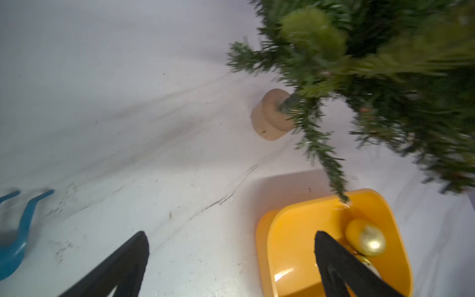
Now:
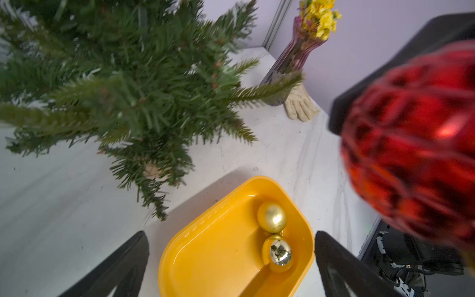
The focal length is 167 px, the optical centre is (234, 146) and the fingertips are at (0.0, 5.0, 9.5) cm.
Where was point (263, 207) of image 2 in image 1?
[358, 223]
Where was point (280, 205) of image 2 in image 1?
[382, 232]
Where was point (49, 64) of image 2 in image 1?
out of view
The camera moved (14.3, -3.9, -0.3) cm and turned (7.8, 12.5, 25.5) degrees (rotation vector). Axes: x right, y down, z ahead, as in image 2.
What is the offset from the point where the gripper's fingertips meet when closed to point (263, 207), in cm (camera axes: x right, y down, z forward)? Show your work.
In image 1: (358, 223)
Lens distortion: small
Corrected for the turn = (358, 223) rotated by (-7.8, -12.5, -25.5) degrees = (336, 189)
Shift in x = 336 - 263 = 73 px
Pixels from centre = 336 - 234 = 102 px
Depth = (focal length · move right - pixels from centre · move ahead) / shift = (167 · 14.3 - 102 · (-0.3)) / 73 = (2388.1 - (-30.6)) / 73 = 2418.7 / 73 = 33.1 cm
Right of the camera ≈ 5.8 cm
Down from the camera ≈ 11.5 cm
Offset = (right, down, depth) - fingertips = (5.8, 11.5, 33.1) - (0.0, 5.0, 9.5) = (5.8, 6.5, 23.6) cm
If I closed now, would that point be between the fingertips? no
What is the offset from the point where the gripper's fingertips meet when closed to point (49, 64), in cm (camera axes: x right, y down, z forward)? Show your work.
In image 1: out of view, so can't triangulate
Depth by eye ≈ 15.6 cm
Right of the camera ≈ -17.4 cm
Down from the camera ≈ -7.2 cm
Offset = (right, down, depth) - fingertips = (-17.4, -7.2, 15.6) - (0.0, 5.0, 9.5) = (-17.4, -12.2, 6.1) cm
If I closed now, would that point be between the fingertips? no
